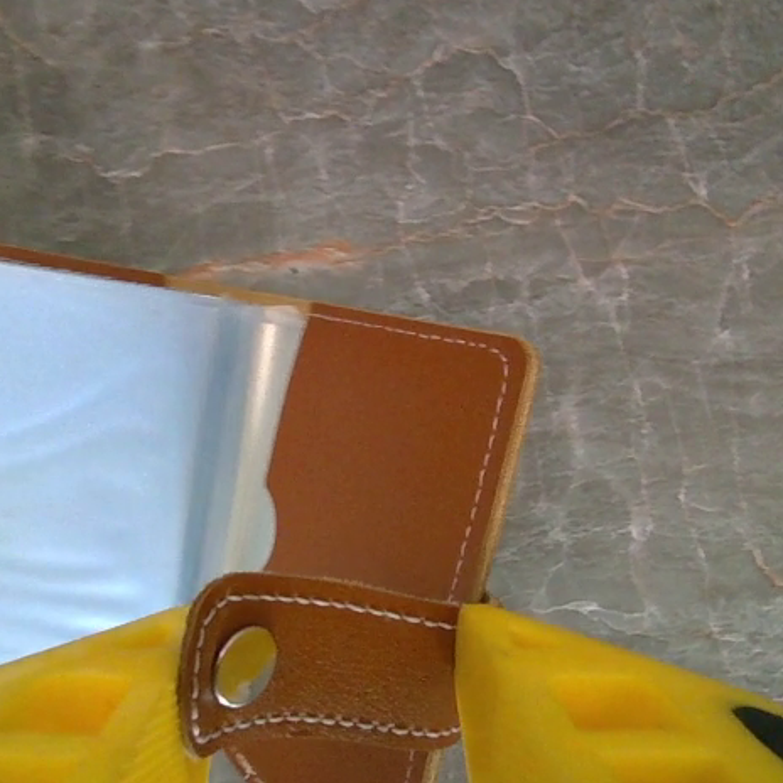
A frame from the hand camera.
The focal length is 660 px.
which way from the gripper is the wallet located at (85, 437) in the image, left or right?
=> left
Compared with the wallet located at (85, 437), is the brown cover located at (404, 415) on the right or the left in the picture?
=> right
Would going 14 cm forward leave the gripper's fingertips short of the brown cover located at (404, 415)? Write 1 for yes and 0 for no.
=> 0
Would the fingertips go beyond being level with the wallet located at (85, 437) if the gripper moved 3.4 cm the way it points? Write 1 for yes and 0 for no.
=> 0
